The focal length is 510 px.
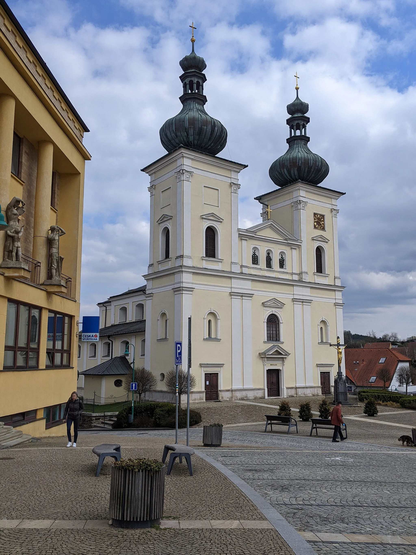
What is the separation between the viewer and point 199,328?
3500 centimetres

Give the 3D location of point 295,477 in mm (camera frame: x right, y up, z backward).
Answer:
(1707, -3885, -9984)

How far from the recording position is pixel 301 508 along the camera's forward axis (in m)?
7.52

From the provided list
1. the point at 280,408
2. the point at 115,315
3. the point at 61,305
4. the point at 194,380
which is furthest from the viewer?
the point at 115,315

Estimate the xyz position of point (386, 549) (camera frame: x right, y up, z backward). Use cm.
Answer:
(204, -311, -587)

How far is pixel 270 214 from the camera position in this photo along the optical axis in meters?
45.8

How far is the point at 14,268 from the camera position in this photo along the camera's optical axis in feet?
43.8

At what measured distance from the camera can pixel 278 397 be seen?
126 feet

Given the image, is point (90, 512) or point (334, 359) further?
point (334, 359)

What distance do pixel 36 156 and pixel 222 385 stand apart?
22211 millimetres

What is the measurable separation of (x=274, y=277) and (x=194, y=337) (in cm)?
908

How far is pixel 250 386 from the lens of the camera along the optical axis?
36.8 m

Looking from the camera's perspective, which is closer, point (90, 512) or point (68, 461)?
point (90, 512)

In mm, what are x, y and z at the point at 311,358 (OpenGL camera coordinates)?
(8320, -6519, -41219)

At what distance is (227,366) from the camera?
3591cm

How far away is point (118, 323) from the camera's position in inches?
2210

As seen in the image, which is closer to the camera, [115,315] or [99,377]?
[99,377]

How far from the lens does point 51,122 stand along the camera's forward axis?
56.2ft

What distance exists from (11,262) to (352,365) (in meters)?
57.7

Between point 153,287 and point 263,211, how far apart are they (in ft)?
46.7

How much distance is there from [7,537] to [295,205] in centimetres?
4008

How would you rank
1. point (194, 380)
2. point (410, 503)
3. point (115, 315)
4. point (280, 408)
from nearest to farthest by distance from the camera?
point (410, 503), point (280, 408), point (194, 380), point (115, 315)

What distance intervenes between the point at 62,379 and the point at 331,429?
11071mm
